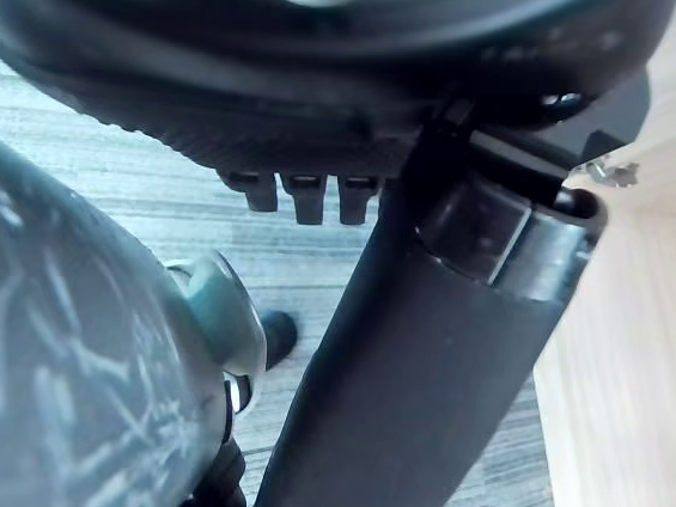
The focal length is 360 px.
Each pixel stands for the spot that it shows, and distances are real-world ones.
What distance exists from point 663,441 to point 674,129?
1.607ft

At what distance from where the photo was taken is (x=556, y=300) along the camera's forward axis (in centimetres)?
4.5

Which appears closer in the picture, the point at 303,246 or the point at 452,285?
the point at 452,285

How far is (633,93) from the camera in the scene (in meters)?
0.059

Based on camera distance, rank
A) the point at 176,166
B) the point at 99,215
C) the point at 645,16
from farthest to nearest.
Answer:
the point at 176,166 > the point at 99,215 > the point at 645,16

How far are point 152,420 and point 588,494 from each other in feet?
2.139

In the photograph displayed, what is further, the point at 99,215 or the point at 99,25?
the point at 99,215

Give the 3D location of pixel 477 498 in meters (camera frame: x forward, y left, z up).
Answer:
(0.489, -0.202, -0.355)

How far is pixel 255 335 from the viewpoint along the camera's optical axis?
12.4 centimetres

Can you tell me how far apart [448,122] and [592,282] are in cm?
65.5

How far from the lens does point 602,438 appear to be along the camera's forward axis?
50.0cm

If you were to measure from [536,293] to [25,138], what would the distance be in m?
0.584

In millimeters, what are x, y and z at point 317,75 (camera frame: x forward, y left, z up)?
(47, 2, 22)

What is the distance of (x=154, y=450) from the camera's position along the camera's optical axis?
2.76 inches

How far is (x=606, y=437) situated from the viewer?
1.648ft

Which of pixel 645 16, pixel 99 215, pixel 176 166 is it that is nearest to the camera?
pixel 645 16

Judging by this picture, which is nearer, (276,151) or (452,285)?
(452,285)

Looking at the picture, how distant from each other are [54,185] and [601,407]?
26.80 inches

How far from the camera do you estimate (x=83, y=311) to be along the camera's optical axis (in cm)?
5.4

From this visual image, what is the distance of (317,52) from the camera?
0.044 m

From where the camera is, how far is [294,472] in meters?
0.062

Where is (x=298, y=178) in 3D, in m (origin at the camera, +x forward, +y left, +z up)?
(0.111, 0.012, 0.022)
